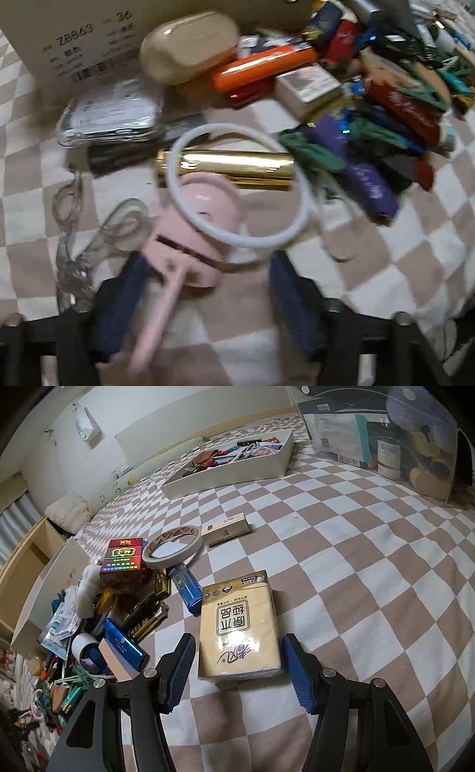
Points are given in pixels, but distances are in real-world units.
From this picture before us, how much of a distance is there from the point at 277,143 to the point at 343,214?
0.061m

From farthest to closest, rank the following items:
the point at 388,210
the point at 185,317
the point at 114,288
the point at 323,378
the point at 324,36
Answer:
the point at 324,36
the point at 388,210
the point at 185,317
the point at 114,288
the point at 323,378

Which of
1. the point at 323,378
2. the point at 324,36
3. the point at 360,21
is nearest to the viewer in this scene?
the point at 323,378

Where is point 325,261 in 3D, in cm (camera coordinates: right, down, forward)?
(5.0, 3.8, 13.3)

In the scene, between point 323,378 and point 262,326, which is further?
point 262,326

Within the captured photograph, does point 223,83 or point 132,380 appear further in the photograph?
point 223,83

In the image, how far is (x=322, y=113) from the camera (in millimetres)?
166

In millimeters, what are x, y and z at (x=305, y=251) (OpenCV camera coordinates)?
(38, 32, 135)

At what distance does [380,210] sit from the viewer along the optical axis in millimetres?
140

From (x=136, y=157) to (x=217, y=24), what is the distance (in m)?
0.105

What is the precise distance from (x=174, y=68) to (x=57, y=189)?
109 millimetres

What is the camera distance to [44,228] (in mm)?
126

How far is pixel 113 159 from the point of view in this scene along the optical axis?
0.141m

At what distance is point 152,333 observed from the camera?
0.311 feet

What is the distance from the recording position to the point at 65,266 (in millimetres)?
120

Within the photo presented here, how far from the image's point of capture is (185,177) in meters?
0.134

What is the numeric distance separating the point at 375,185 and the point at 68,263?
7.46 inches

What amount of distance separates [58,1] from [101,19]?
0.117 ft

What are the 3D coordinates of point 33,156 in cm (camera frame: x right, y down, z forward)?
(-14.9, -2.8, 14.2)

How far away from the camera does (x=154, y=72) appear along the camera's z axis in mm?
139

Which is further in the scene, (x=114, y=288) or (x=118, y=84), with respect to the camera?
(x=118, y=84)

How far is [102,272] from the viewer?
0.122m

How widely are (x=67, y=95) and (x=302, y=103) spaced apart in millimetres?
182
